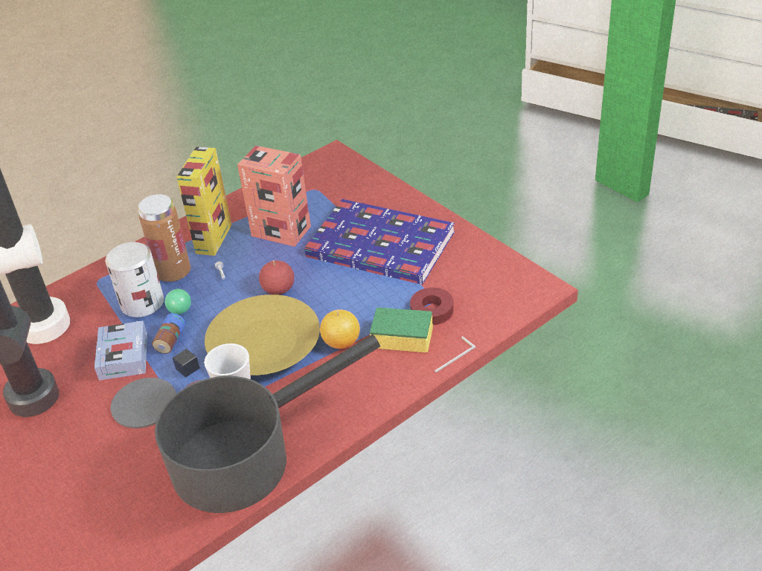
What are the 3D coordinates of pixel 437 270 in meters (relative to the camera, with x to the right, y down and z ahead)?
(0.097, -0.026, 1.694)

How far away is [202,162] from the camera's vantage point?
1.686 metres

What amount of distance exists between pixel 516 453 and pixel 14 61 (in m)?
2.677

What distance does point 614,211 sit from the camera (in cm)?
286.2

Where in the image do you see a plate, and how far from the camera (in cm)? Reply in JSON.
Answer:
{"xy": [266, 331], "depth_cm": 160.1}

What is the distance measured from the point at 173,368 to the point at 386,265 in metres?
0.396

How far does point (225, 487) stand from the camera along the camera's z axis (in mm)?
1303

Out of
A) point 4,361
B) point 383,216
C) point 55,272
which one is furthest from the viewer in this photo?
point 55,272

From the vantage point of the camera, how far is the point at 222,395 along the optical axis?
1425mm

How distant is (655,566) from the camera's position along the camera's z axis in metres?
1.981

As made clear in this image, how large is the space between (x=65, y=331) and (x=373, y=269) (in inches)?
20.74

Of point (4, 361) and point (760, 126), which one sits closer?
point (4, 361)

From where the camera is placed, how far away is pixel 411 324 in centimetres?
154.2

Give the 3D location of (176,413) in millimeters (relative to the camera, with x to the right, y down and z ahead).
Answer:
(-290, 182, 1395)

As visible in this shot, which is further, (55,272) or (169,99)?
(169,99)

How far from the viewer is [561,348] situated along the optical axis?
2459 mm

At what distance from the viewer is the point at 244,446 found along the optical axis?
4.664 ft

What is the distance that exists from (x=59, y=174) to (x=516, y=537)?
197.2 cm

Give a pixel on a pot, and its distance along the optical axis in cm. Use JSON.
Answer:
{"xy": [234, 433], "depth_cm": 144.1}
